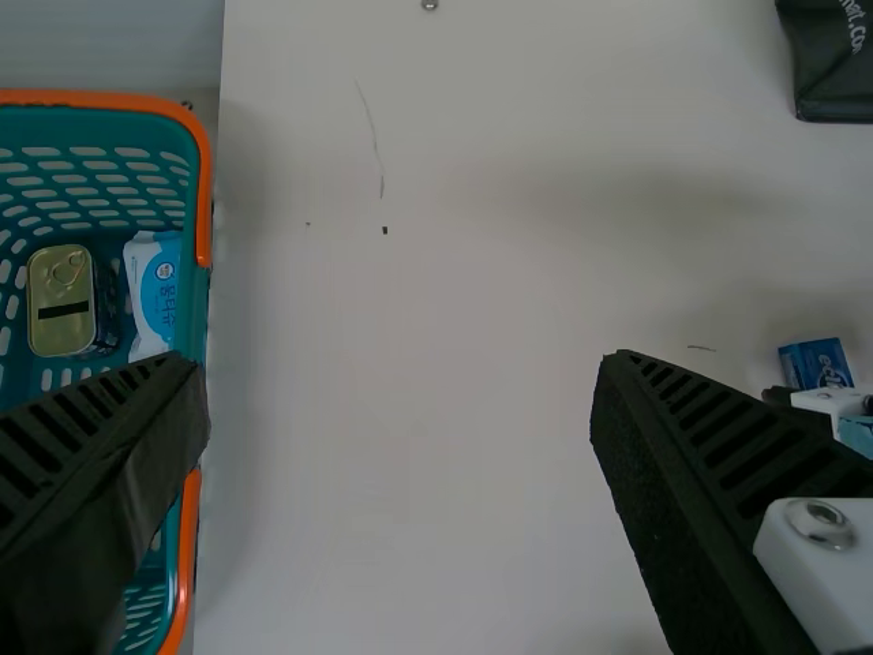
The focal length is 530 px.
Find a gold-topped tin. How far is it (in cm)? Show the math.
Position in the image: (62, 294)
Opposite edges: (68, 244), (74, 355)
Span in pixels = sqrt((74 - 68)^2 + (355 - 244)^2) = 111 px
Real span: about 10.2 cm
Distance from the camera = focal length * real span / span in pixels = 530 * 10.2 / 111 = 48.7 cm
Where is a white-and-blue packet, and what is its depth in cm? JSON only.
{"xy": [154, 287], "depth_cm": 47.3}
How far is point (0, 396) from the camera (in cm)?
46.8
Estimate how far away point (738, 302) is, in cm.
41.7
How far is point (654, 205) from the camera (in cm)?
43.1
